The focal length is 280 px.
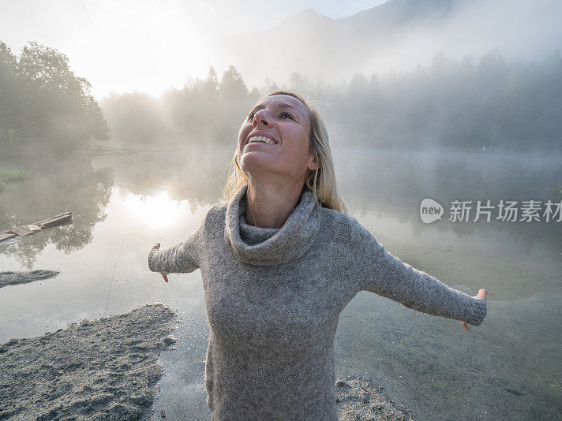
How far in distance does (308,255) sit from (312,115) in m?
0.82

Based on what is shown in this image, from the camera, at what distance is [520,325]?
4.28 meters

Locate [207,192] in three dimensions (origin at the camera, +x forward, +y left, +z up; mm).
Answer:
(12706, 3401, 822)

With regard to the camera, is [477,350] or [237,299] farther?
[477,350]

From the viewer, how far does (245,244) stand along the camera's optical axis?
1250mm

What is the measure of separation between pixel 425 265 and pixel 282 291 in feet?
19.7

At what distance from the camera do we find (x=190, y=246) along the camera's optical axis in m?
1.72

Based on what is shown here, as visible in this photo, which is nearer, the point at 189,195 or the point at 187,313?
the point at 187,313

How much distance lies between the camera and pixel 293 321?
3.73ft

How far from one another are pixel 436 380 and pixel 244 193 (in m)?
3.30

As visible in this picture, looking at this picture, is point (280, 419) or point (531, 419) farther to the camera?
point (531, 419)

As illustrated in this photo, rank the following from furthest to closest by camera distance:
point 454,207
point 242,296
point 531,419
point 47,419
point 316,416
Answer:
point 454,207 → point 531,419 → point 47,419 → point 316,416 → point 242,296

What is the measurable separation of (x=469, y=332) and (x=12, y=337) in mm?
6135

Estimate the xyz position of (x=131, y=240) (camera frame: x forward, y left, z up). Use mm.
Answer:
(6934, 3765, -742)

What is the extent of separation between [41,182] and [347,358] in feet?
63.9

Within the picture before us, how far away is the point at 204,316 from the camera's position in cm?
411

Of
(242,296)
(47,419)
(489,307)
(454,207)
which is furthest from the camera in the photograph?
(454,207)

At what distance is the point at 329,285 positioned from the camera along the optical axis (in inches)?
48.9

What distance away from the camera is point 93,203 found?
1076 cm

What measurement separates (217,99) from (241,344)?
7019 centimetres

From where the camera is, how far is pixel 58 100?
33.4 metres

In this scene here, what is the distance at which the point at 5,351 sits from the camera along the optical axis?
10.5 ft

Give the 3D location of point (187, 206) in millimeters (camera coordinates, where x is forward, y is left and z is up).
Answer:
(10268, 3484, 165)
